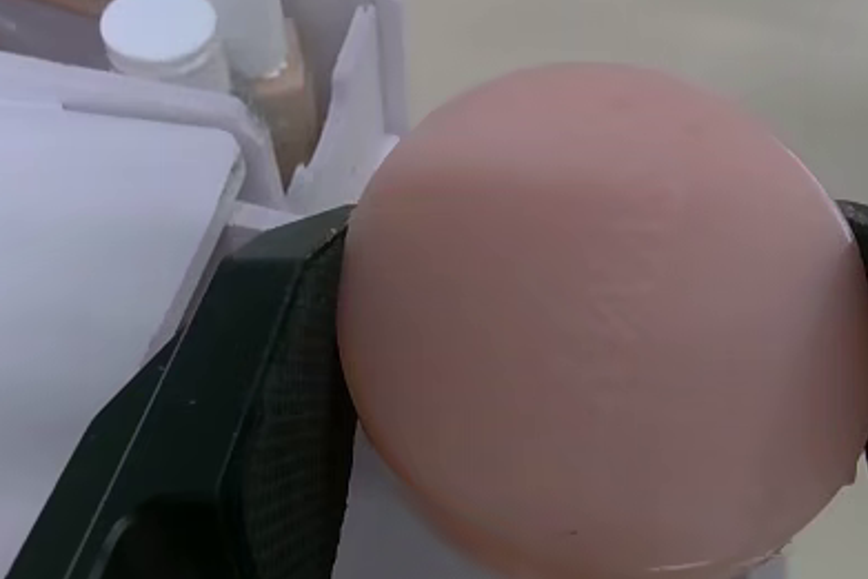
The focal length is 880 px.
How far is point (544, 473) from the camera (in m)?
0.079
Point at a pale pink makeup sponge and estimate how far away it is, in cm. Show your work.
Position in the image: (609, 331)
Endpoints: (453, 102), (762, 557)
Span in the image = sqrt((762 - 453)**2 + (557 - 102)**2) = 550 px
Real span ~ 5.5 cm
Depth = focal length * real span / span in the image = 880 * 5.5 / 550 = 8.8 cm
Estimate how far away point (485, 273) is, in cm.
8.6
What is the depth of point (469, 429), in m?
0.081
